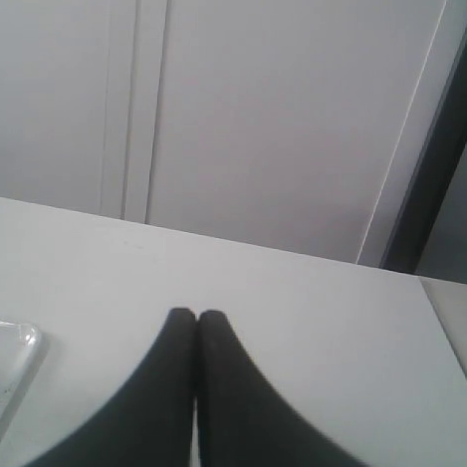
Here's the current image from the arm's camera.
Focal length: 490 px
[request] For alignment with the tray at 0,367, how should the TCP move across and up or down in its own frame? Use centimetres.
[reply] left by 19.1, down by 24.2
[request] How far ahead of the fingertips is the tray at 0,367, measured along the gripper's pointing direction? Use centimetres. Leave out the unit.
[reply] 30.8
